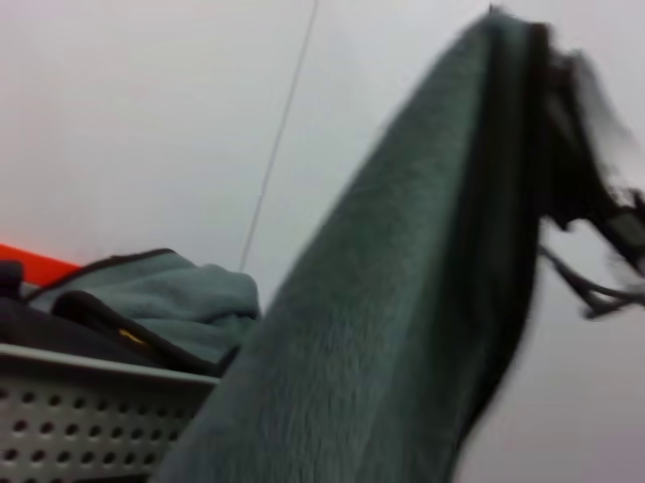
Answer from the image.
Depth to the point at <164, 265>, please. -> 526 millimetres
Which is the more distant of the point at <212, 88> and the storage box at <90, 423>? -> the point at <212, 88>
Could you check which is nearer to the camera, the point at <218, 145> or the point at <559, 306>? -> the point at <218, 145>
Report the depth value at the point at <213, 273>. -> 466 millimetres
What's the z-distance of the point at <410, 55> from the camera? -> 884 millimetres
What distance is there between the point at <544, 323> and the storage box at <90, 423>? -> 755 millimetres
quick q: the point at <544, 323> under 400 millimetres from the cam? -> no
